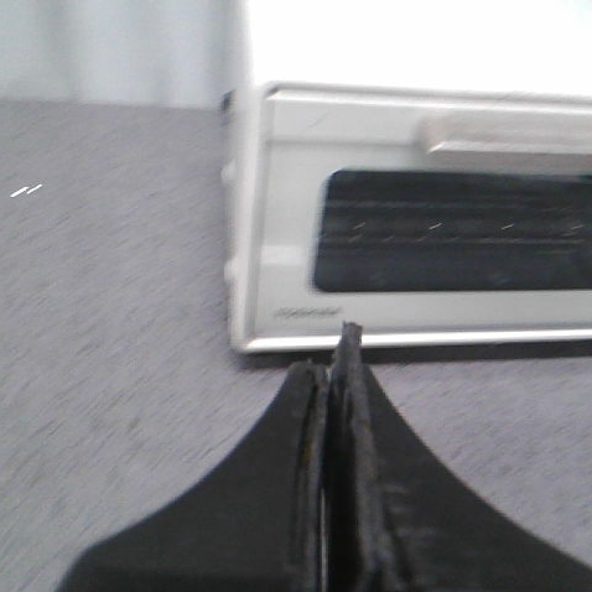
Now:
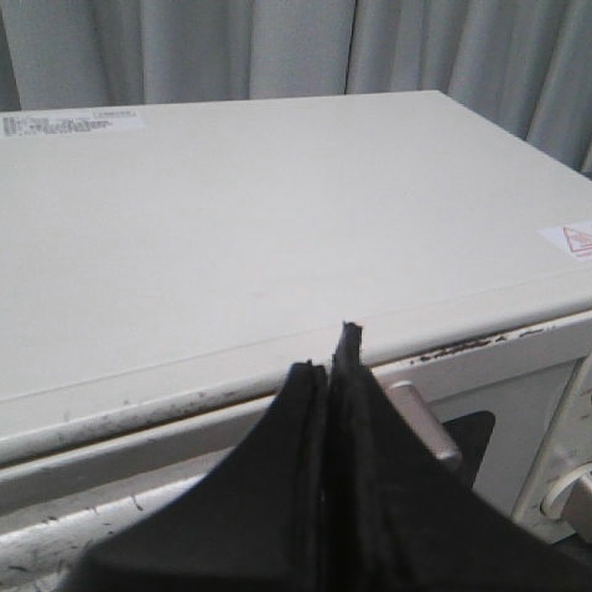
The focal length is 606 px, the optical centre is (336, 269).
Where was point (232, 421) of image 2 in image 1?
[561, 116]
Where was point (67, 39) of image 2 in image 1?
out of view
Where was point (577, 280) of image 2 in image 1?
out of view
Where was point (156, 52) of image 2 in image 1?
out of view
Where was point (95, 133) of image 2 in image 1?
out of view
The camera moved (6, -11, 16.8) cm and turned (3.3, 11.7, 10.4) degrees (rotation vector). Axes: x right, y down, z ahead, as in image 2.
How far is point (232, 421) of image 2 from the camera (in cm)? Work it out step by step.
Same point in image 1: (561, 116)
Lens distortion: small
With the camera's turn undone = (561, 116) rotated by (-3.3, -11.7, -10.4) degrees = (401, 134)
Parallax in y = 134 − 421 = -287 px
Pixels from centre = 134 − 269 = -135 px
Depth = (focal length × move down − pixels from centre × move ahead) ÷ parallax = (606 × (-11) − (-135) × 16.8) ÷ (-287) = (-6666 − (-2268)) ÷ (-287) = -4398 ÷ (-287) = 15.3 cm
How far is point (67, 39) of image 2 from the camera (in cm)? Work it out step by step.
Same point in image 1: out of view, so can't triangulate
Estimated depth ≈ 46.9 cm
